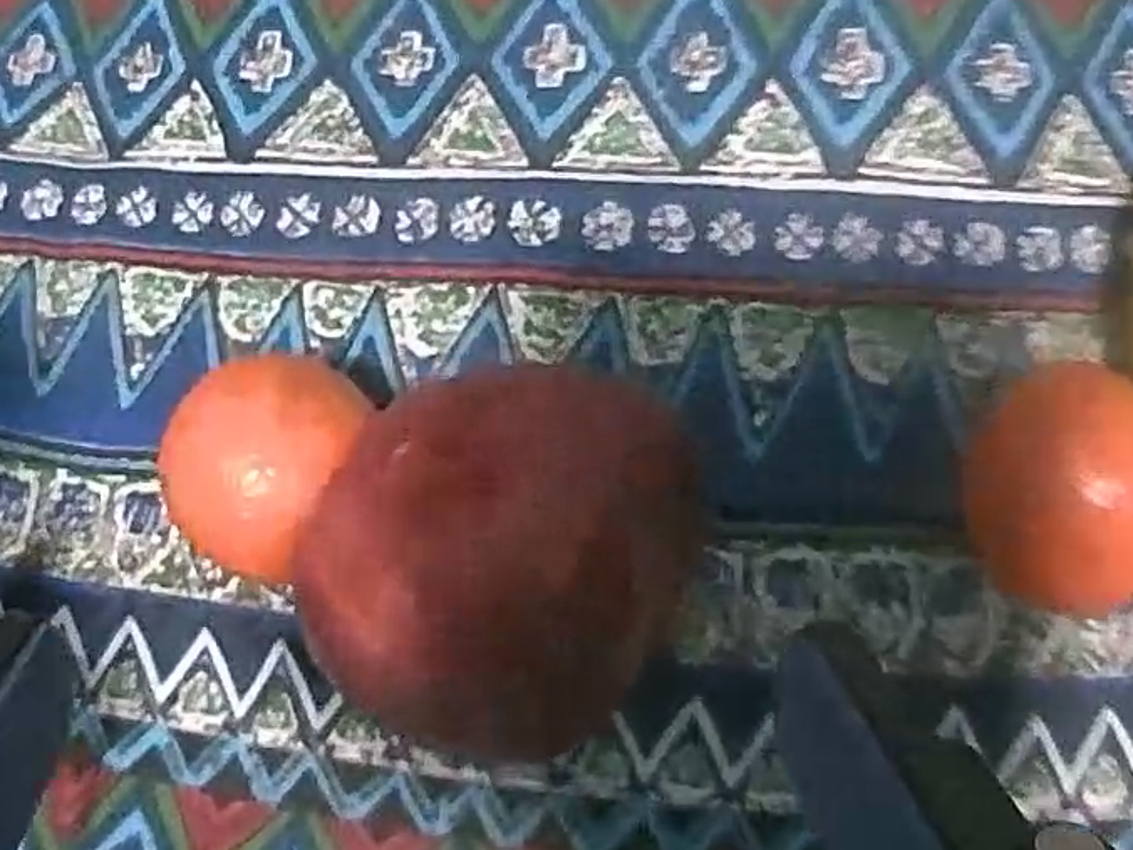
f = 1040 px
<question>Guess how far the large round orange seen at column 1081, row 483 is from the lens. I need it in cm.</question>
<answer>15.3 centimetres</answer>
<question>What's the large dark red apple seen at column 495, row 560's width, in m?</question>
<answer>0.060 metres</answer>
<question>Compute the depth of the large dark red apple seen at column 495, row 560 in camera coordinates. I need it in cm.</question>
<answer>14.9 centimetres</answer>
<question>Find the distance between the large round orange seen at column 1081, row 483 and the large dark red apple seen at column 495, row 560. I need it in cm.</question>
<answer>10.5 centimetres</answer>
